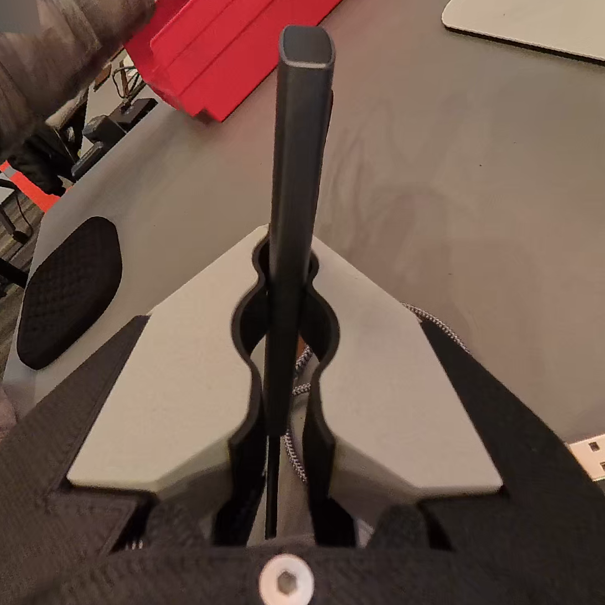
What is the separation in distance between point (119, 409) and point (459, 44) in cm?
32.3

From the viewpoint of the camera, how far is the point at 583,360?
15.7 cm

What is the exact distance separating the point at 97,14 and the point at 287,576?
56.1 cm

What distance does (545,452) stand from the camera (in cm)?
7.1

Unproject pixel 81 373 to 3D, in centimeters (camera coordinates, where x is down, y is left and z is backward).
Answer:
(1.3, 4.1, -8.0)

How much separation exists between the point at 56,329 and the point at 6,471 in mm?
365

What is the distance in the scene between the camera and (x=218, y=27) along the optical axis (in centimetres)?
40.9

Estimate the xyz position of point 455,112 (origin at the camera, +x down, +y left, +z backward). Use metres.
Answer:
(-0.113, -0.089, -0.261)

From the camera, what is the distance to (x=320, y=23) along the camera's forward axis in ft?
1.499

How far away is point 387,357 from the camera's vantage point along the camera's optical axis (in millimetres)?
87

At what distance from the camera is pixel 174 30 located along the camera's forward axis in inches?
15.35

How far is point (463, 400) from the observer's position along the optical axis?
0.079 metres

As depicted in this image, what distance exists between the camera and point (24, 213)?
13.251ft

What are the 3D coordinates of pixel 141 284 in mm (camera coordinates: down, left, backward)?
(-17, 137, -372)

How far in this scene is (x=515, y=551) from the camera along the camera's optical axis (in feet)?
0.195
